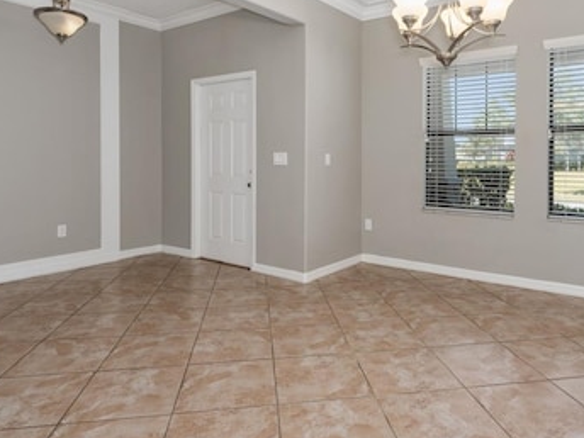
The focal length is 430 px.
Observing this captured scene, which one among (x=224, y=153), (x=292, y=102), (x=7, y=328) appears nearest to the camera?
(x=7, y=328)

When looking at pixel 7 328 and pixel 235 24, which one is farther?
pixel 235 24

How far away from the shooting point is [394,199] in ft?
15.1

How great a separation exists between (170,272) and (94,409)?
2487 millimetres

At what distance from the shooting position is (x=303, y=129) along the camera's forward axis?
4.05 meters

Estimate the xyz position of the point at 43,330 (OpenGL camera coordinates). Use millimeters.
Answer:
(-1727, -747, -3331)

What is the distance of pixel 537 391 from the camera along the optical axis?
89.3 inches

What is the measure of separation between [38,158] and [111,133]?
0.79 m

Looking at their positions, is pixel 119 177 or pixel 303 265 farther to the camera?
pixel 119 177

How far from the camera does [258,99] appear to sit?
4.39 metres

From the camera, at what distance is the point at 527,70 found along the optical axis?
357 cm

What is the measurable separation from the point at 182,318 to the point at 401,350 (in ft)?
5.44

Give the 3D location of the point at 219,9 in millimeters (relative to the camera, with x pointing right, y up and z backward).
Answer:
(-789, 2343, -4590)

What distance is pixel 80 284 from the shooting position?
4.41m

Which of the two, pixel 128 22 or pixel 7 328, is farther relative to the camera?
pixel 128 22

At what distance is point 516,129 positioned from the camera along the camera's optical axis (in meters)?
3.70

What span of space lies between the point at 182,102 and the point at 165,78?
481 millimetres

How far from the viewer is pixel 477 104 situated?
395cm

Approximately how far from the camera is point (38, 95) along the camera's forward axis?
454 cm

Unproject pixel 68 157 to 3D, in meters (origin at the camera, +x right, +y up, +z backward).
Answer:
(-2.39, 0.71, -4.84)

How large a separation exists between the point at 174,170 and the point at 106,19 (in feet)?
6.19

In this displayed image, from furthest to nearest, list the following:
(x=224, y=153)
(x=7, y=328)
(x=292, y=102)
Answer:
(x=224, y=153), (x=292, y=102), (x=7, y=328)

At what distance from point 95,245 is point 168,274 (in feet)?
3.55
